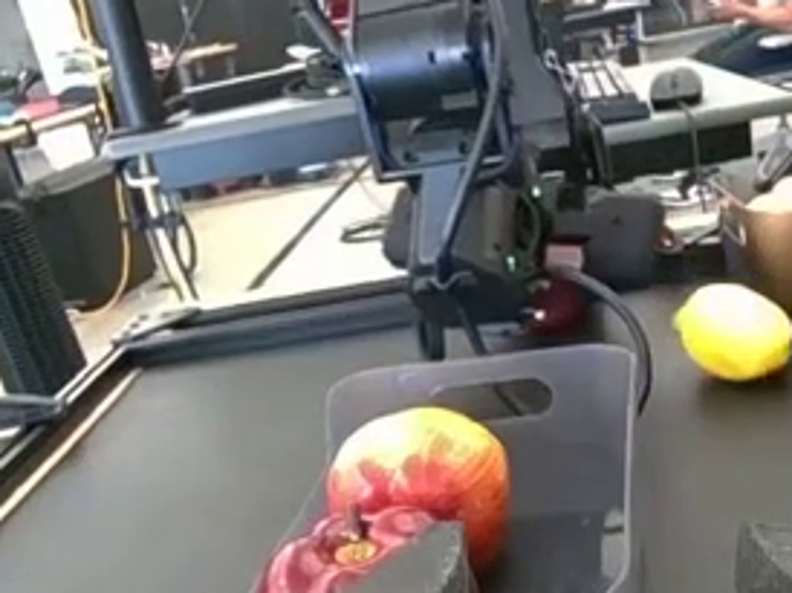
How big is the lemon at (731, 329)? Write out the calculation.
Real span ≈ 6.6 cm
Opposite edges: (695, 293), (772, 371)
Span in pixels = √((772 − 695)² + (371 − 293)²) = 110 px
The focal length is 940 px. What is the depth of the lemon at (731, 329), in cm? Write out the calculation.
Depth = focal length × real span ÷ span in pixels = 940 × 6.6 ÷ 110 = 56.4 cm
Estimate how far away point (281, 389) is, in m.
0.675
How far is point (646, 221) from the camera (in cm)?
58.1
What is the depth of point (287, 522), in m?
0.494
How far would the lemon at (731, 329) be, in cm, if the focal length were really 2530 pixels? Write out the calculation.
Depth = focal length × real span ÷ span in pixels = 2530 × 6.6 ÷ 110 = 151.8 cm
